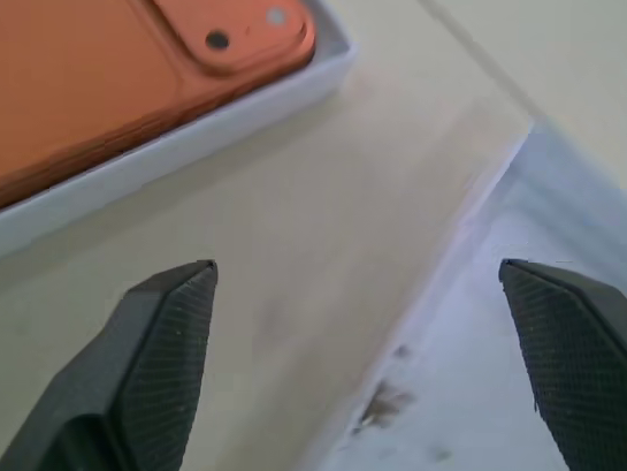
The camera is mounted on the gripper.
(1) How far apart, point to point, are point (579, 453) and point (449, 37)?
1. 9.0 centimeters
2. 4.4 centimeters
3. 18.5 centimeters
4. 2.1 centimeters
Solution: 3
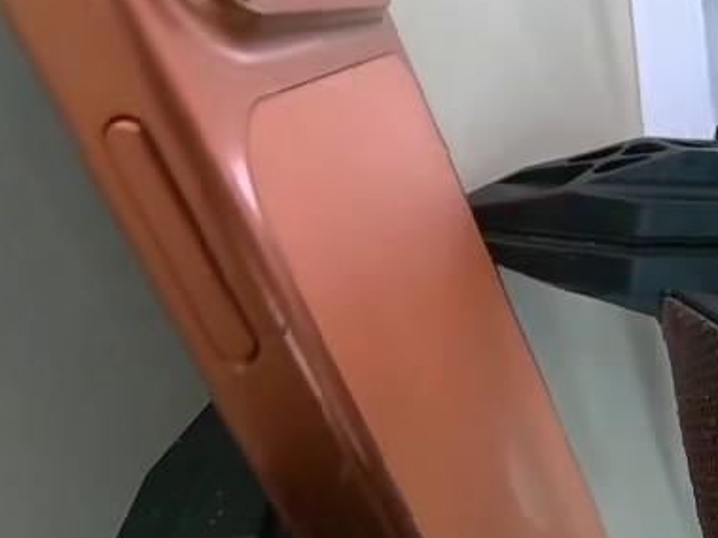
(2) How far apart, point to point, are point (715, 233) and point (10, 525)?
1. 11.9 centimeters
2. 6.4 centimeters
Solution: 1
